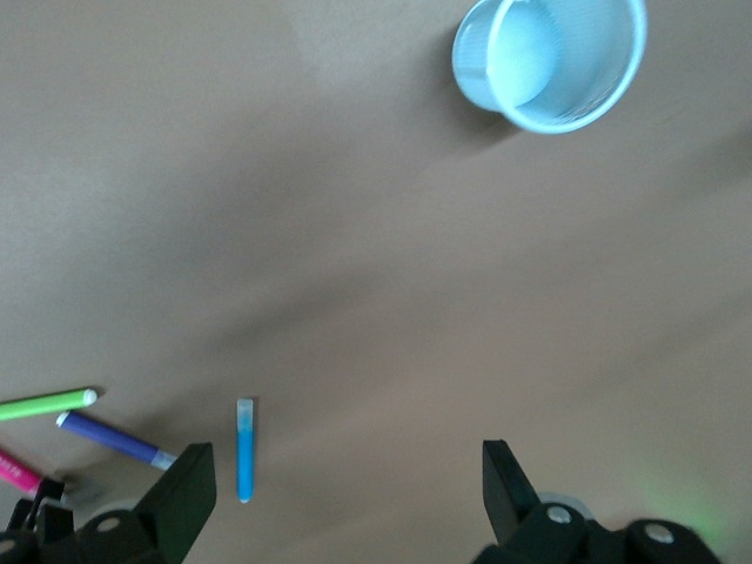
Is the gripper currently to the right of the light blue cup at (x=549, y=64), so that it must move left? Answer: no
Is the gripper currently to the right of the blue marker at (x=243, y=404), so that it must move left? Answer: yes
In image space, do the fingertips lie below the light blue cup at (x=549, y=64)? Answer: yes
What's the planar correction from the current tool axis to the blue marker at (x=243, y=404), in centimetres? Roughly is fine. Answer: 12 cm left, 9 cm down
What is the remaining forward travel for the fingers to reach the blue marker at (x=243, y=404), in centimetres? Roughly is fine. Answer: 28 cm
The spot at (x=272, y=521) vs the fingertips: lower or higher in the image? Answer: lower
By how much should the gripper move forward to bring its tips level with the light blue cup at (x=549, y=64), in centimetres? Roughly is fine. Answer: 19 cm
